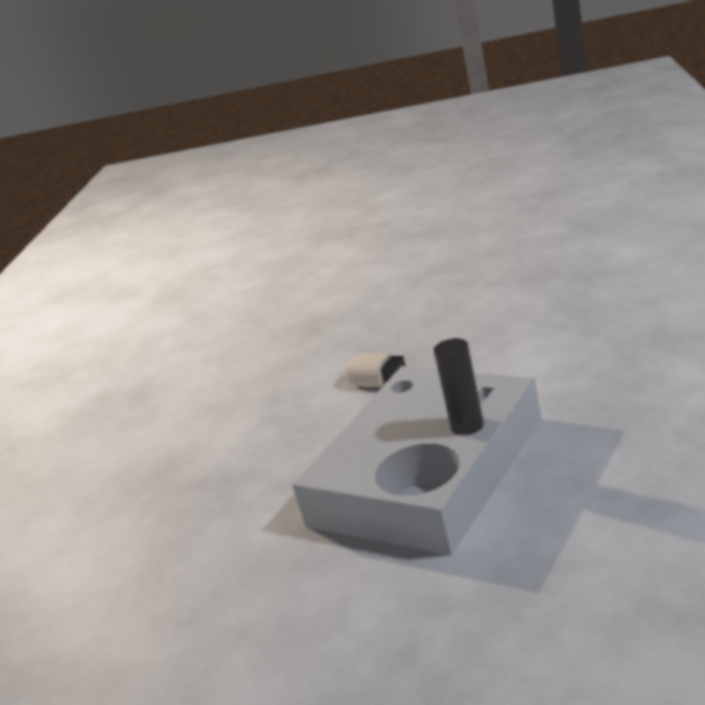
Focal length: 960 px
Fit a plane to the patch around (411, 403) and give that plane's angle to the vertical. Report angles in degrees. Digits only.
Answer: 90
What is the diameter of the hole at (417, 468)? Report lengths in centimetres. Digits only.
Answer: 4.5
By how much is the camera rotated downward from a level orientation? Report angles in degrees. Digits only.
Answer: 27
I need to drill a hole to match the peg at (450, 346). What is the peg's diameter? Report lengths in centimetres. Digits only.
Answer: 1.9
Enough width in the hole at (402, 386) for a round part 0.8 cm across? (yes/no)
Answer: Yes
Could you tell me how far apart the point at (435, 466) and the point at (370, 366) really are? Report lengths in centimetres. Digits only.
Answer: 12.6
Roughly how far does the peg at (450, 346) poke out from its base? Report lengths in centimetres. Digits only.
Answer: 5.0
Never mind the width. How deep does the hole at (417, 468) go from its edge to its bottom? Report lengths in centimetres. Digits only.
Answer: 2.6
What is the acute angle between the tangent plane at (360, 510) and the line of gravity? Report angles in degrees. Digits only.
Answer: 0
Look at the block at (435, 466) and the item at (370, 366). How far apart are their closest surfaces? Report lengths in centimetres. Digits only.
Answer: 2.3
